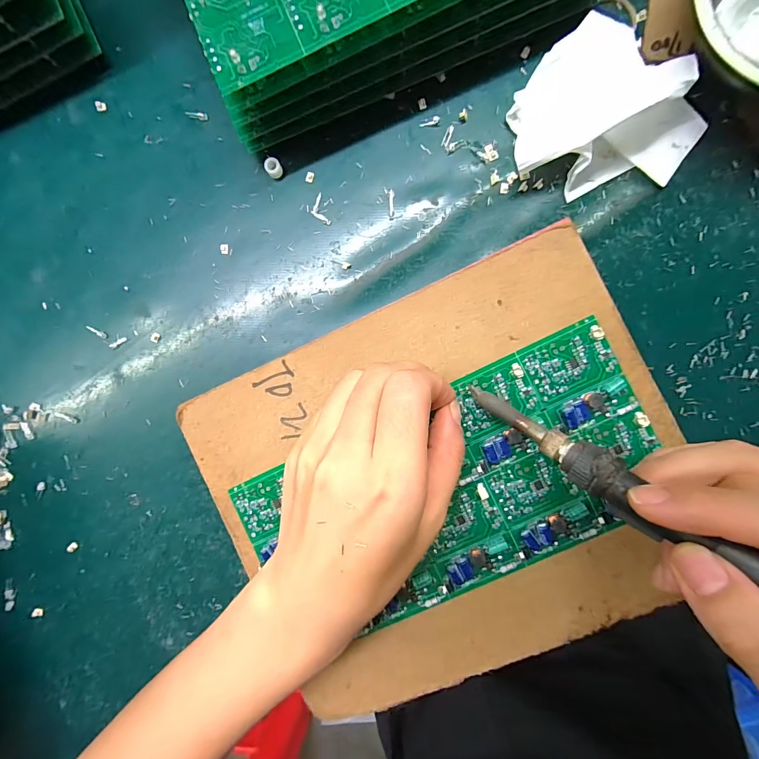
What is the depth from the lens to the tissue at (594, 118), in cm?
20.4
